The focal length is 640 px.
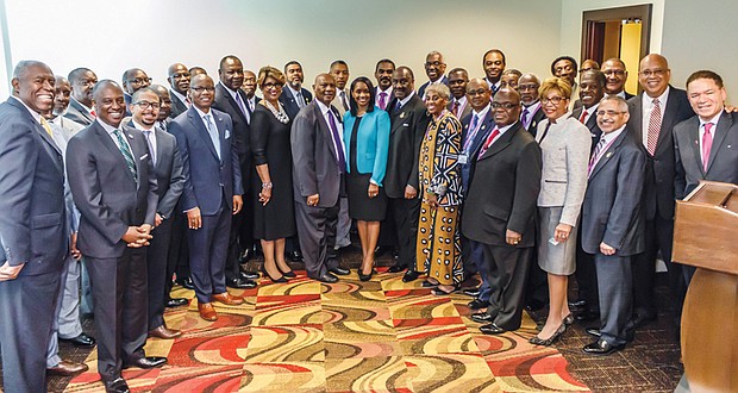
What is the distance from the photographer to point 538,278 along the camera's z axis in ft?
15.6

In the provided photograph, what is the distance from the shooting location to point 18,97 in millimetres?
3152

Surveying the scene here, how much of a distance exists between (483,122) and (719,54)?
6.95 feet

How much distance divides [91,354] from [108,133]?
1581 millimetres

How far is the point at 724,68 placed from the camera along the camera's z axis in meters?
5.14

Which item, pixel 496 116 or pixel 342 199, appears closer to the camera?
pixel 496 116

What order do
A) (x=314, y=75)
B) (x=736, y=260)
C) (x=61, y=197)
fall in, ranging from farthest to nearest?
(x=314, y=75) > (x=61, y=197) > (x=736, y=260)

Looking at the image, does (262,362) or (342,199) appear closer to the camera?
(262,362)

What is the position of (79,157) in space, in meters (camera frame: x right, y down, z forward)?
(-1.48, -0.20, 3.26)

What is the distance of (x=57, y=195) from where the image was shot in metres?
3.23

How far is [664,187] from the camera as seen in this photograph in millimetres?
4129

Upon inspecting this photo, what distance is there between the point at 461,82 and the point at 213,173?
7.85 ft

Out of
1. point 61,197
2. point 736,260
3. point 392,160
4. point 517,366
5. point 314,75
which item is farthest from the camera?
point 314,75

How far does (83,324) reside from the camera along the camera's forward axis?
4562 mm

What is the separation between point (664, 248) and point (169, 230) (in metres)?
3.26

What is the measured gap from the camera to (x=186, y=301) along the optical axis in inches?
196

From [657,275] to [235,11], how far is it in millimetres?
5280

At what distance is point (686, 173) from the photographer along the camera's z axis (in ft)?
12.6

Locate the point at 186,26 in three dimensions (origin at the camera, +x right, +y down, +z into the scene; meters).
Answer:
(-2.10, -1.95, 7.32)

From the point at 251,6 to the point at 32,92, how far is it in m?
4.59

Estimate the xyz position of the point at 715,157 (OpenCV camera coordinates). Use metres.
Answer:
(2.00, -0.22, 3.68)

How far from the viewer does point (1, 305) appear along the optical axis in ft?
10.4
